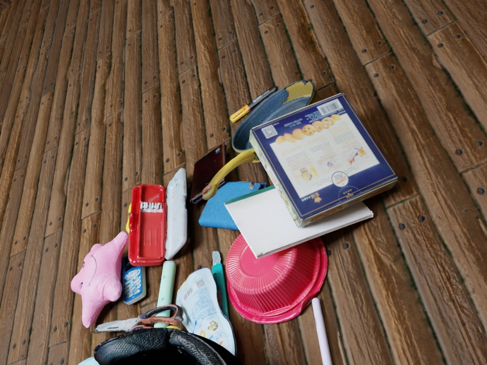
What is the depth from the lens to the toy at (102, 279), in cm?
106.4
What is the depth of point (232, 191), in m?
0.976
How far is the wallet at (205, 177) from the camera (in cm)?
107.3
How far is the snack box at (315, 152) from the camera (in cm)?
84.8
